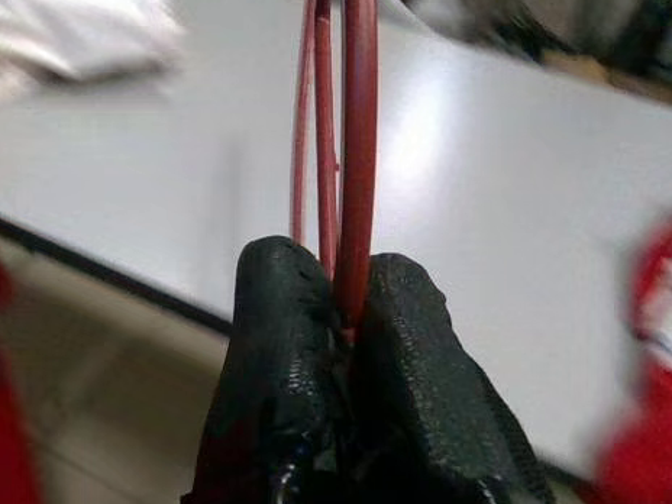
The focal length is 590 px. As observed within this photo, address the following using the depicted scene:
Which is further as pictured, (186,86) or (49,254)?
(186,86)

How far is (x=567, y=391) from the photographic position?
0.290 metres

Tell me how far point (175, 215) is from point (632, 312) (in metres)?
0.264

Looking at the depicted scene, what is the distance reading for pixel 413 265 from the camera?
0.282ft

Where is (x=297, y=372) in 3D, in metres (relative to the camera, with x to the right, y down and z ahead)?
(-0.004, 0.013, 0.062)

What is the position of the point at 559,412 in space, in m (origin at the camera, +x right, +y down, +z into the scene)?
(0.099, 0.071, 0.278)

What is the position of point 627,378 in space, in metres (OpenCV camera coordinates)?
(0.142, 0.062, 0.307)

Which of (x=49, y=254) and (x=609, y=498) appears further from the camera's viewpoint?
(x=49, y=254)

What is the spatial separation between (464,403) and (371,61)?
4.0 centimetres

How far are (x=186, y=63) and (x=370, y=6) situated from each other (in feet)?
1.674

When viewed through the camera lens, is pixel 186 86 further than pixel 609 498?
Yes

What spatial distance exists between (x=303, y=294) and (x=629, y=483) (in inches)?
8.39

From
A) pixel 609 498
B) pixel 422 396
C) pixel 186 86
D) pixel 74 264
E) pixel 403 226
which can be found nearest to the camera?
pixel 422 396

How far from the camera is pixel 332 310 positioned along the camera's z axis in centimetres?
7.7

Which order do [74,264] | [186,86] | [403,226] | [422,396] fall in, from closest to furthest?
[422,396], [74,264], [403,226], [186,86]

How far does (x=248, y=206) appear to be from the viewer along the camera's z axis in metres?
0.360

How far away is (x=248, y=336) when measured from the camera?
0.227ft

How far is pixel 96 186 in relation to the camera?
0.344m

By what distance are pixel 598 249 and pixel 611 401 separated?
0.473 feet

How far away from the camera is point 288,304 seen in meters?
0.072

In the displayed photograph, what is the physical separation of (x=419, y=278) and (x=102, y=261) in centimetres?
24.7

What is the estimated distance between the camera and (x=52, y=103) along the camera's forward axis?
417 millimetres

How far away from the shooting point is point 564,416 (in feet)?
0.906
